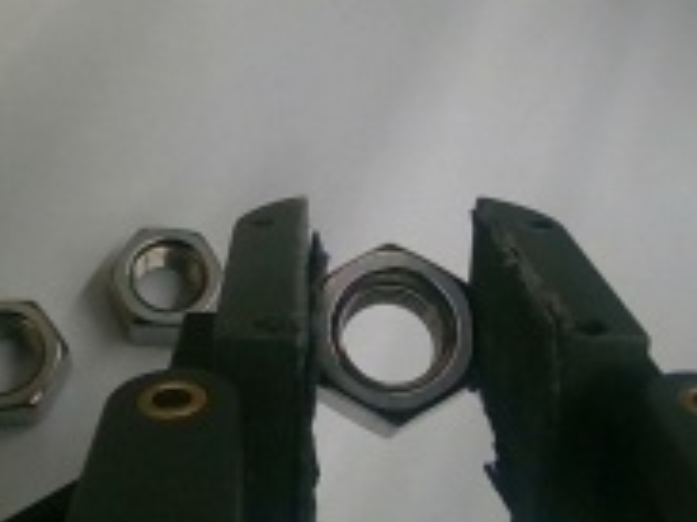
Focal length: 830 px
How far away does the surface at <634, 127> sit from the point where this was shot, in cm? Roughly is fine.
about 22 cm
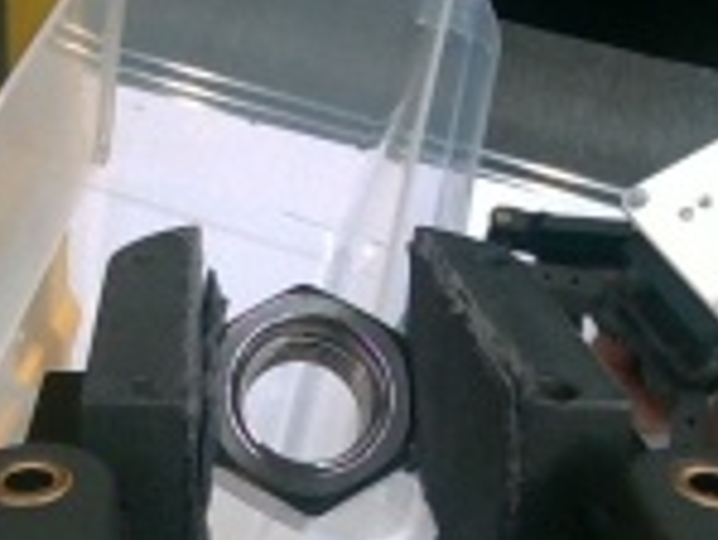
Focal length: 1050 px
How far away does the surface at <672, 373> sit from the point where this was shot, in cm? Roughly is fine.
about 37 cm
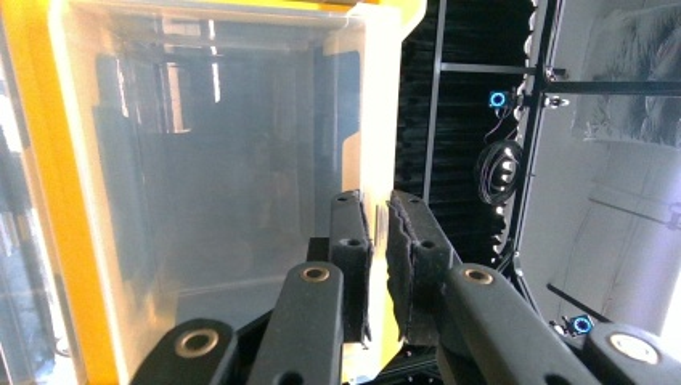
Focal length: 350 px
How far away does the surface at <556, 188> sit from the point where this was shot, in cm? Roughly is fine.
about 310 cm
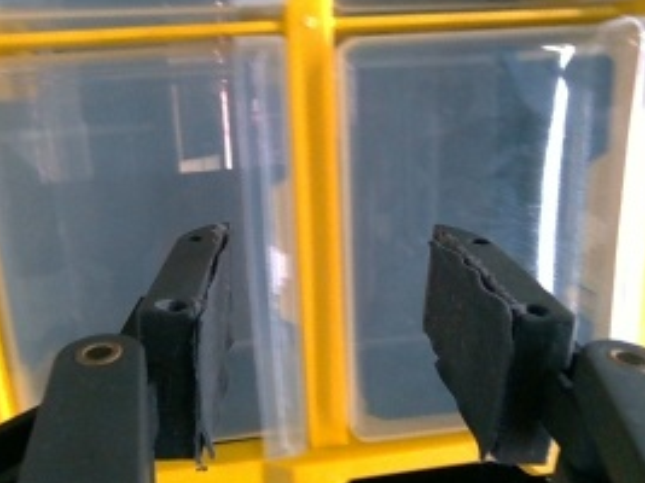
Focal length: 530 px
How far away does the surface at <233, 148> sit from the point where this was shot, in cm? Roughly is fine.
about 13 cm
